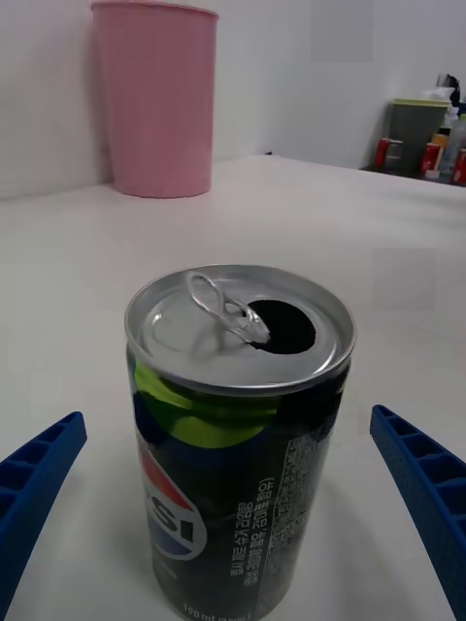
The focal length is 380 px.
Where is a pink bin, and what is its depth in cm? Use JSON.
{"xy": [157, 74], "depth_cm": 47.1}
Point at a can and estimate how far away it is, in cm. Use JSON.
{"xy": [237, 402], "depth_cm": 7.0}
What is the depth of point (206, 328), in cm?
8.6
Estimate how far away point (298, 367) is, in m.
0.077
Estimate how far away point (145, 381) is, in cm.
7.7
